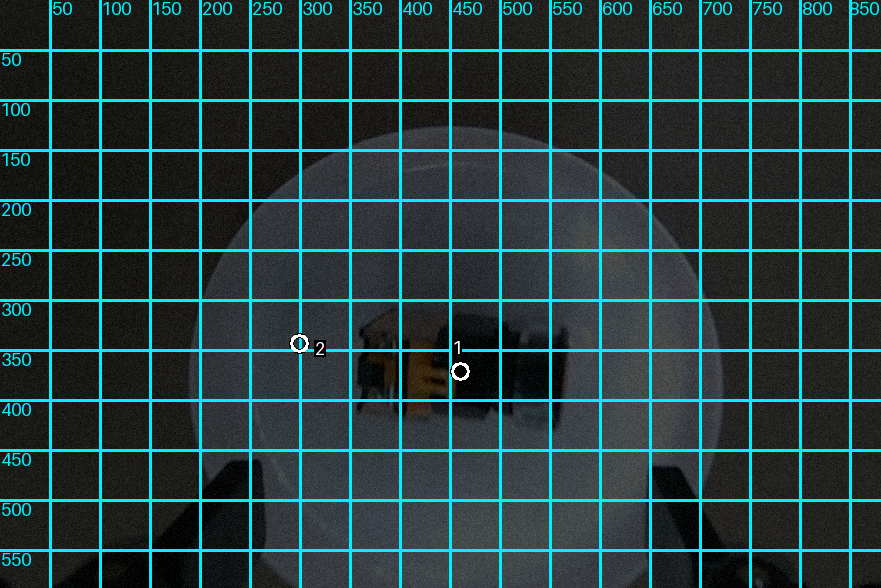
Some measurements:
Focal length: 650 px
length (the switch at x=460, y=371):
6.6 cm
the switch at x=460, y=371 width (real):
3.5 cm
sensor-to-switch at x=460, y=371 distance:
20.4 cm
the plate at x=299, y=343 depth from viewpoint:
23.9 cm
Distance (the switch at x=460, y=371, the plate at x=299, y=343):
7.1 cm
